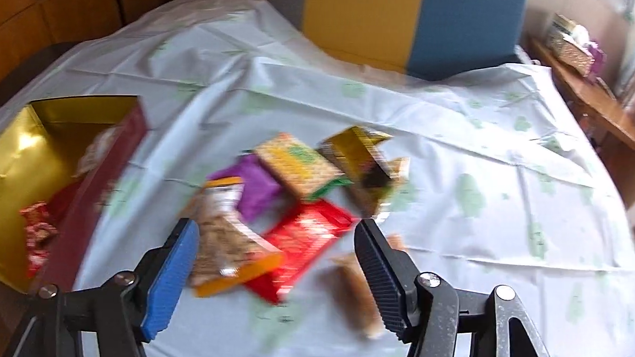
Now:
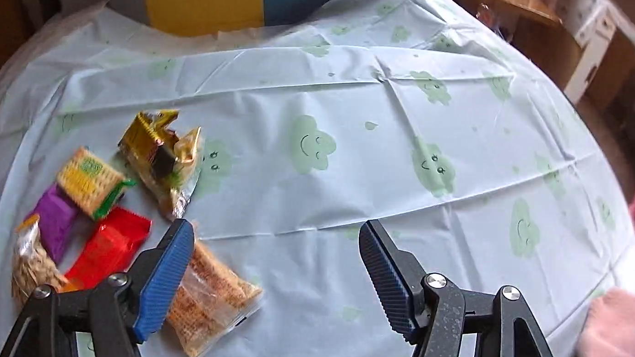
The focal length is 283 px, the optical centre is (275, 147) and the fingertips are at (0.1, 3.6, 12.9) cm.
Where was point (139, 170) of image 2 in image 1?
[345, 173]
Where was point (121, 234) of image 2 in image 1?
[328, 222]
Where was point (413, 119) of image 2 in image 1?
[531, 201]
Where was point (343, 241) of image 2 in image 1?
[481, 272]
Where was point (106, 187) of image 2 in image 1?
[323, 178]
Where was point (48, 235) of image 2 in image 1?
[245, 200]
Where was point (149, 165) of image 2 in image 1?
[361, 173]
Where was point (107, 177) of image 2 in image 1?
[325, 170]
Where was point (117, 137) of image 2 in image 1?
[320, 136]
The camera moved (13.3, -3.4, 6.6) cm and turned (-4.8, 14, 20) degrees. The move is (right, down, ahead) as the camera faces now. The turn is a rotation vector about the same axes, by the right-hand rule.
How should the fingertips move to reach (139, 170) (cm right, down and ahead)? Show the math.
Same point in image 1: (345, 173)
Lens distortion: too large to triangulate
Depth ~ 24.9 cm
Right of the camera ~ -13.1 cm
Down from the camera ~ 2.2 cm
Offset = (right, down, depth) - fingertips = (-13.1, 2.2, 24.9) - (0.1, 3.6, 12.9) = (-13.2, -1.4, 12.0) cm
If I closed now, would that point be between the fingertips? no
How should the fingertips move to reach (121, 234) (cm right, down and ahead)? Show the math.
Same point in image 1: (328, 222)
Lens distortion: too large to triangulate
Depth ~ 20.6 cm
Right of the camera ~ -13.1 cm
Down from the camera ~ 7.4 cm
Offset = (right, down, depth) - fingertips = (-13.1, 7.4, 20.6) - (0.1, 3.6, 12.9) = (-13.2, 3.8, 7.7) cm
If I closed now, would that point be between the fingertips? no
